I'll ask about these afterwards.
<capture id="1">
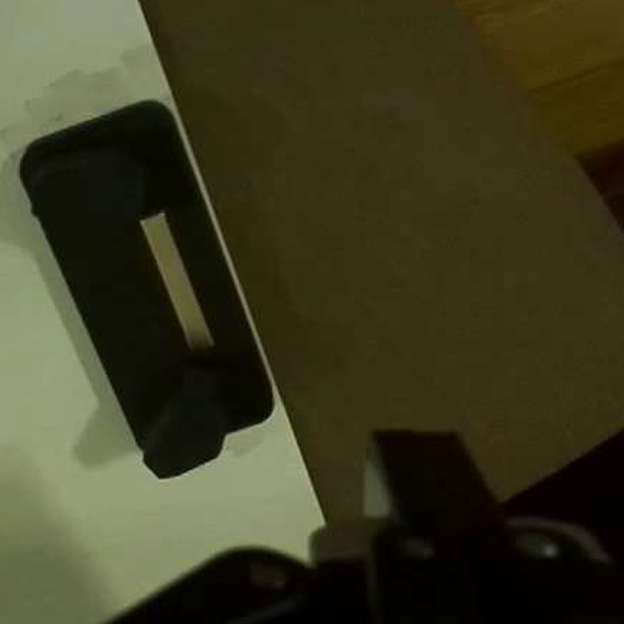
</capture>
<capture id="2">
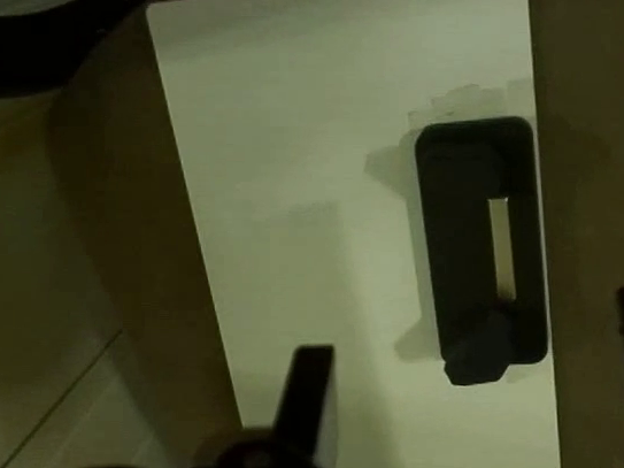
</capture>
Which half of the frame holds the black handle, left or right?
right
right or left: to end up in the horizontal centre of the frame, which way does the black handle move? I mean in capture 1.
right
